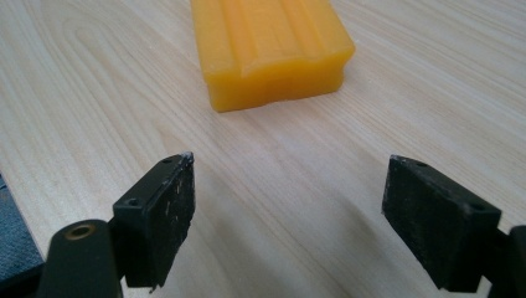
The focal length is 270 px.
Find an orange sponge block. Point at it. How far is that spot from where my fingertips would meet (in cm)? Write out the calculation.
Where the fingertips would meet: at (283, 164), depth ≈ 11.2 cm
Orange sponge block: at (267, 47), depth ≈ 12.3 cm
Ahead = object depth − fingertip depth = 12.3 − 11.2 = 1.1 cm
Right of the fingertips ≈ -0.7 cm
Down from the fingertips ≈ -5.3 cm
Straight-line distance = √(ahead² + right² + down²) = √(1.1² + (-0.7)² + (-5.3)²) = 5.5 cm
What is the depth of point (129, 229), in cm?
6.3
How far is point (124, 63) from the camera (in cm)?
16.1
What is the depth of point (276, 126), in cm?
13.9
